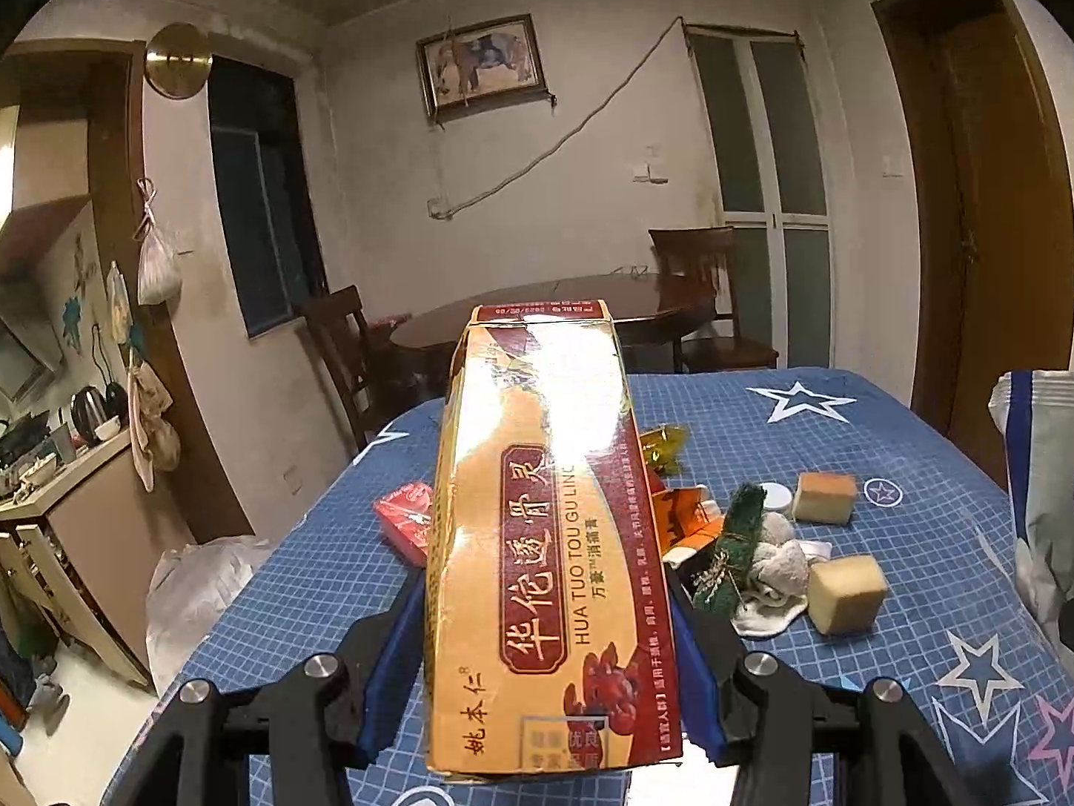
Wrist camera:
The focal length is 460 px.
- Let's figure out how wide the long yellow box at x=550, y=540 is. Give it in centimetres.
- 5.2 cm
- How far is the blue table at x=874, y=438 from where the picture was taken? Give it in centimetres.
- 40.9 cm
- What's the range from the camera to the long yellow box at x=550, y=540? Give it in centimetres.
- 10.2 cm
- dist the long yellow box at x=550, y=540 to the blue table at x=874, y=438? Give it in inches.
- 19.0 in
